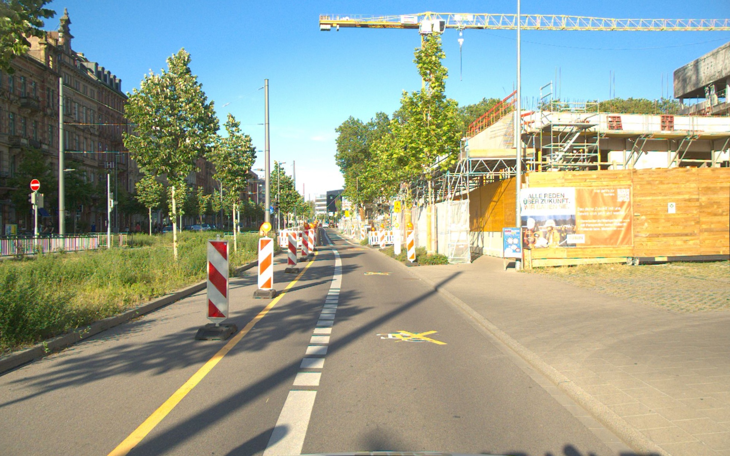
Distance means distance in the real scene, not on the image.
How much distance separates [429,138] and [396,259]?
540 cm

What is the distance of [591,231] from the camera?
18.4m

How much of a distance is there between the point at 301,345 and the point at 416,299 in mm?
5487

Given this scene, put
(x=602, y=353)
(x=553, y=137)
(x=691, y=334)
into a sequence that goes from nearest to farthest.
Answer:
1. (x=602, y=353)
2. (x=691, y=334)
3. (x=553, y=137)

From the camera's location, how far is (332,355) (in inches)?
283

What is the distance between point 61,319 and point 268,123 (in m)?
30.2

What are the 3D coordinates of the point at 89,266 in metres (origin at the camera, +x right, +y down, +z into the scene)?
(-6.53, 0.92, 14.24)

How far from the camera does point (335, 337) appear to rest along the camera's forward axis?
8.20 m

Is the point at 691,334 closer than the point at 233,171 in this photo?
Yes

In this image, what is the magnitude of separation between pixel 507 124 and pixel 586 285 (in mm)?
24085

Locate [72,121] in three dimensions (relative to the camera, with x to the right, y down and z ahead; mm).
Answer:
(-33943, -11205, 69746)

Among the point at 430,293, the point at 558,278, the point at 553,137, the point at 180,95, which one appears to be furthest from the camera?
the point at 553,137

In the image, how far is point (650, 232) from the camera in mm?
18327

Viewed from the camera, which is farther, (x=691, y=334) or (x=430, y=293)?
(x=430, y=293)

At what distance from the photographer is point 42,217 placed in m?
62.8

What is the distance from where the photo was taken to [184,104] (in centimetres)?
1764

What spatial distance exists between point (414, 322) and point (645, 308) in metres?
3.79

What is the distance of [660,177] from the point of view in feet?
60.1

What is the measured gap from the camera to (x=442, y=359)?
697 centimetres

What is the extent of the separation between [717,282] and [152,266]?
46.7 feet

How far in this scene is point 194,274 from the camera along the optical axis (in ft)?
54.4

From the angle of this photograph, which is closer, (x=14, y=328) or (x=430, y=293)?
(x=14, y=328)

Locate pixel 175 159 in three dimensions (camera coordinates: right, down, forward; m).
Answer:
(-5.52, -1.74, 17.36)
